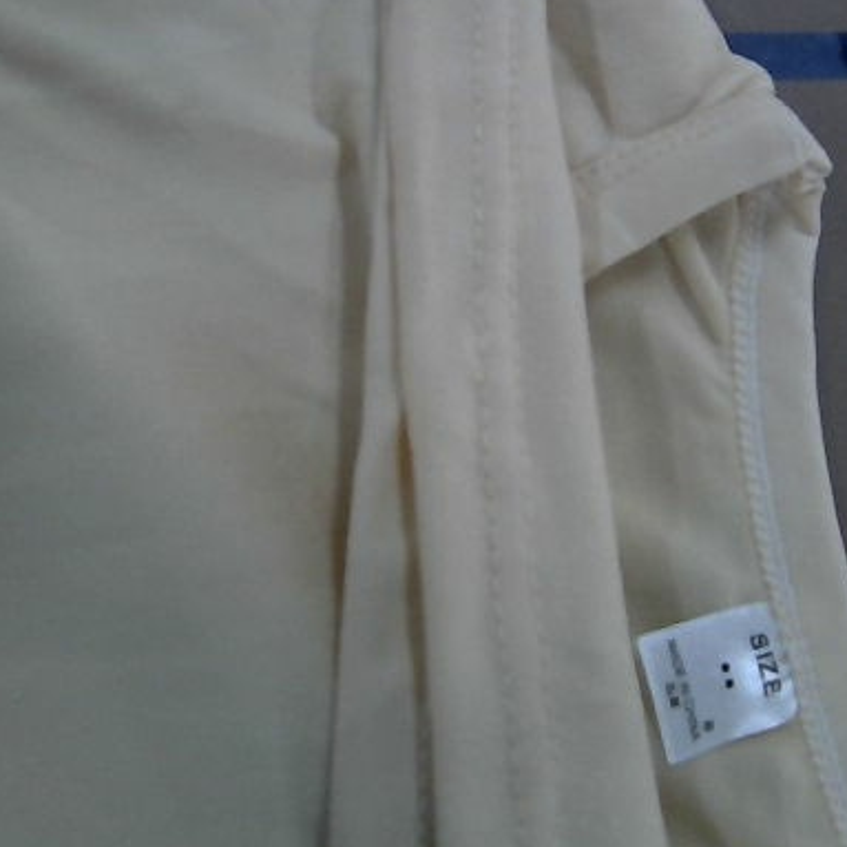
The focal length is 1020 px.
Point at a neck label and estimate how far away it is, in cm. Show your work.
Location: (717, 688)
Endpoints: (699, 617), (737, 742)
Span in pixels = sqrt((737 - 699)**2 + (742 - 617)**2) = 131 px
Real span ~ 2.1 cm
Depth = focal length * real span / span in pixels = 1020 * 2.1 / 131 = 16.4 cm
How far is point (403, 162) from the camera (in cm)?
17.6
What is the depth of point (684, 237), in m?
0.189
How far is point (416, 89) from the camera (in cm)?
17.8
